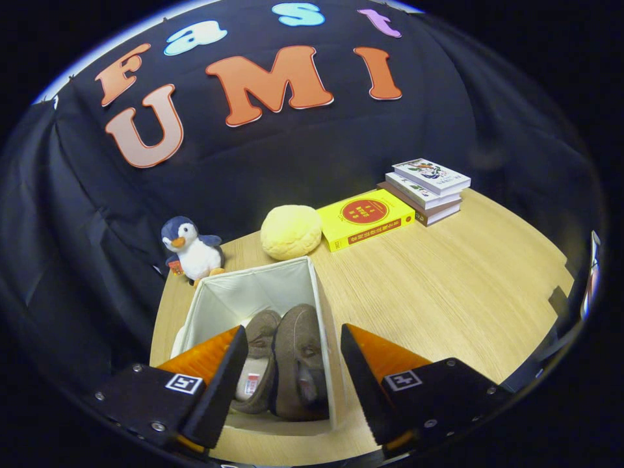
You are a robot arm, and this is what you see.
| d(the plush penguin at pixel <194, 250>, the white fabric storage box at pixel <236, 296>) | 250 mm. |
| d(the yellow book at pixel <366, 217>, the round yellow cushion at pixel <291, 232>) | 223 mm. |
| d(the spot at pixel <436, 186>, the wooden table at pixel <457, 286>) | 330 mm. |
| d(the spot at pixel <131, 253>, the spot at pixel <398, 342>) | 1030 mm. |
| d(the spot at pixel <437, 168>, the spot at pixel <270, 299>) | 726 mm. |
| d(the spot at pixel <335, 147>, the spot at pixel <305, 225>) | 386 mm. |
